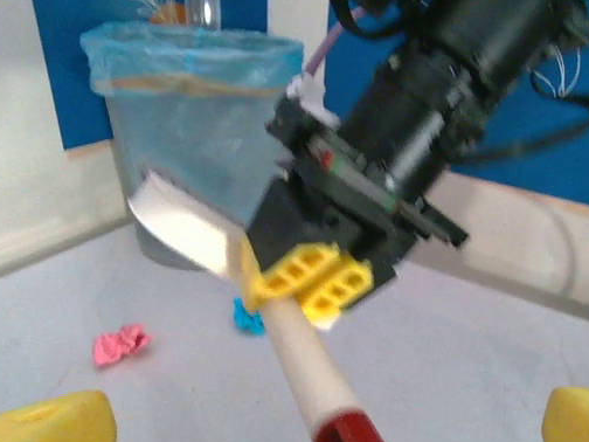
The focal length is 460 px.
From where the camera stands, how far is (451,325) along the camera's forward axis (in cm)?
53.5

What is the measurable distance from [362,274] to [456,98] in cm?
9.0

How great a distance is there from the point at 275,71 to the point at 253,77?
1.21 inches

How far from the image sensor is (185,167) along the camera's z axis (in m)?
0.553

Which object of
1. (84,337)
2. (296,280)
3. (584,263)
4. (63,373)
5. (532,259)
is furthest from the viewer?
(532,259)

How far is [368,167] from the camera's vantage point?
0.193 metres

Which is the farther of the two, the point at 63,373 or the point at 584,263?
the point at 584,263

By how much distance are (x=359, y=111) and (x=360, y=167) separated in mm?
36

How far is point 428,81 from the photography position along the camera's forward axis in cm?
19.6

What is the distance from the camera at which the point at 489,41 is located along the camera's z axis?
7.55 inches

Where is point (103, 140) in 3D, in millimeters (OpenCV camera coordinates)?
(-290, -121, 719)

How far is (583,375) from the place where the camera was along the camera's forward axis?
1.517 ft

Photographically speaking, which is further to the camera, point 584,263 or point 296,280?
point 584,263

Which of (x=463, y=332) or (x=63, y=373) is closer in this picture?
(x=63, y=373)

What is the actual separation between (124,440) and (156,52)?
0.370 metres

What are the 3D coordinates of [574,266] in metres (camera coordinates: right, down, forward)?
(0.381, 0.061, 0.599)

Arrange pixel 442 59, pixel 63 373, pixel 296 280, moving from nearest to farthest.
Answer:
1. pixel 442 59
2. pixel 296 280
3. pixel 63 373

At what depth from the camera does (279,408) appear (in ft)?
1.377

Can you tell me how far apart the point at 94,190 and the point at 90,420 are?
0.698m

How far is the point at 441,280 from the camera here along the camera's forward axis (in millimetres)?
626

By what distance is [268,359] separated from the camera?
0.478m

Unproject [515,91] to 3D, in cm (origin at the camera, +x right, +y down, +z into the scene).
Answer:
(28.0, -16.3, 57.1)

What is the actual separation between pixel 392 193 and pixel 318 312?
0.079 m
